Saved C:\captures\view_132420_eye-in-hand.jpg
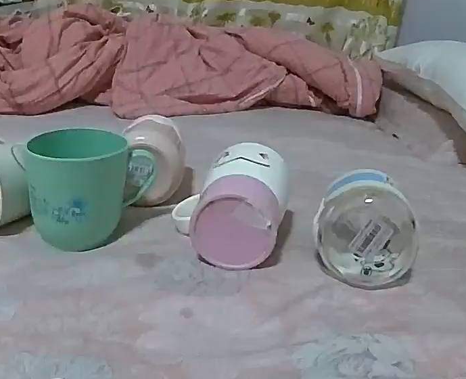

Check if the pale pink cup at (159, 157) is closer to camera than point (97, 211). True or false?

false

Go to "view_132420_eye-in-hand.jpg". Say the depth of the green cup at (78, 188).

30.7 centimeters

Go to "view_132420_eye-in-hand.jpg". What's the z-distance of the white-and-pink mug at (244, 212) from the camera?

28.8 centimeters

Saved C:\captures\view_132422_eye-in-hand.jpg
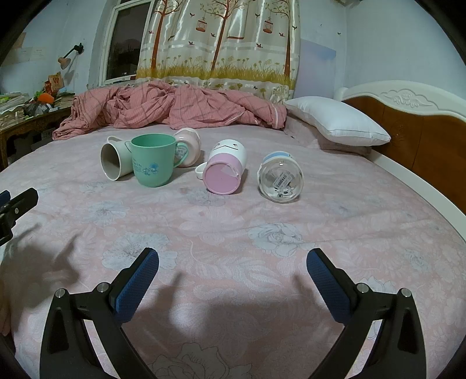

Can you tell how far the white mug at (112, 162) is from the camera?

33.8 centimeters

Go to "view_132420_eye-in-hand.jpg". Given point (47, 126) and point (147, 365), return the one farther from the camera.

point (47, 126)

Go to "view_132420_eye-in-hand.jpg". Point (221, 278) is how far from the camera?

28.4 centimeters

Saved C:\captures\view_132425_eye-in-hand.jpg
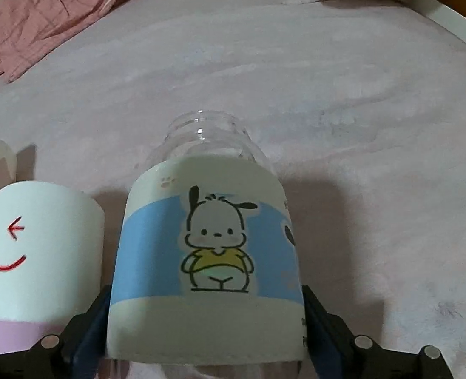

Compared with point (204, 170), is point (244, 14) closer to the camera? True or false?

false

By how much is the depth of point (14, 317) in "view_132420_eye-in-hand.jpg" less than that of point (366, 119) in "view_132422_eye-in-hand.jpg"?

40.1 centimeters

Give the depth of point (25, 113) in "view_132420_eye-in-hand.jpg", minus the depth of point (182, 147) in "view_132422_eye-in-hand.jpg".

56.2 centimeters

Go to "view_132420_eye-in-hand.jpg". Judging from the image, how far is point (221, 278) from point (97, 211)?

11.9 centimeters

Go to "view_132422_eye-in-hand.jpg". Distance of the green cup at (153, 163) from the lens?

29.0 centimeters

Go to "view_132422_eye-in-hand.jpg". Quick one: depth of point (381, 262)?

16.1 centimeters

